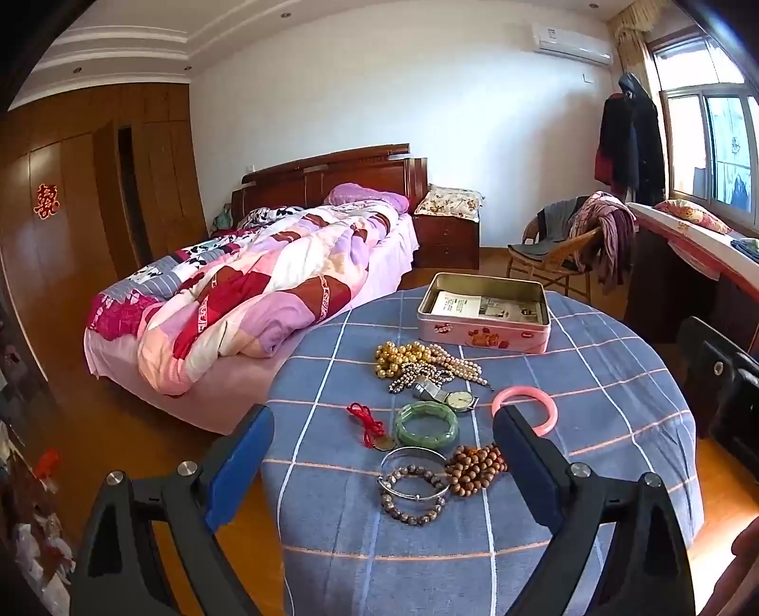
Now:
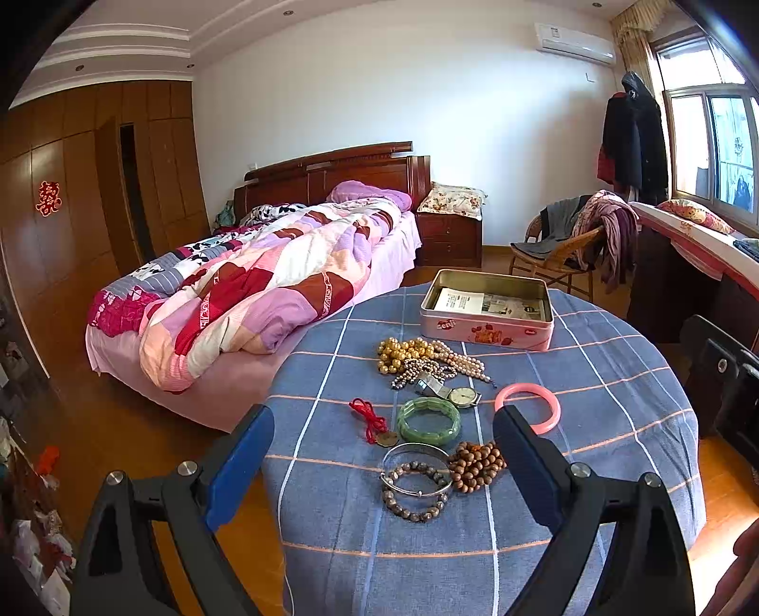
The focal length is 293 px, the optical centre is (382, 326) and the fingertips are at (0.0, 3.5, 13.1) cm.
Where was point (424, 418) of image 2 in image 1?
[422, 422]
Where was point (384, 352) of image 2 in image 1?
[381, 356]
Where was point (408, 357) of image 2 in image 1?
[405, 361]
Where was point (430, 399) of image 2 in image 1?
[427, 403]
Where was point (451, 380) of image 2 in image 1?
[448, 384]
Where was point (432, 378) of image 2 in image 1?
[429, 382]
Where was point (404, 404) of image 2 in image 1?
[402, 408]
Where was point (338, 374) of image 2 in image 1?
[336, 378]
